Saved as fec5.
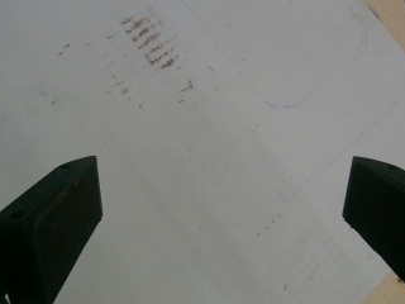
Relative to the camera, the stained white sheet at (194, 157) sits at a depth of 275 millimeters.
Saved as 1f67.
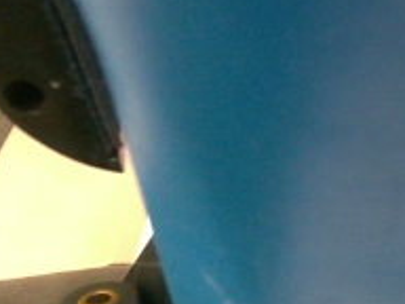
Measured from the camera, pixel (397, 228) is 47 millimeters away.
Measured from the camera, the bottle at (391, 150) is 42 millimeters away.
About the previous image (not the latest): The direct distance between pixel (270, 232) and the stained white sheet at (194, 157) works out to 105 millimeters.
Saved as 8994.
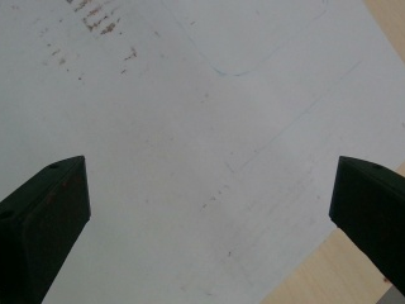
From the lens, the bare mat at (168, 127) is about 272 millimeters away.
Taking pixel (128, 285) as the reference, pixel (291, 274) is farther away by 57 millimeters.
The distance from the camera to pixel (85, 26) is 256 millimeters.
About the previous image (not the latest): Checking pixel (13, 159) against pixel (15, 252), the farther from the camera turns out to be pixel (13, 159).
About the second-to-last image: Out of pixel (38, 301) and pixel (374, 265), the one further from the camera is pixel (38, 301).
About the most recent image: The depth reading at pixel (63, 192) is 76 millimeters.
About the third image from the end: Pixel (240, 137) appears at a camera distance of 289 millimeters.
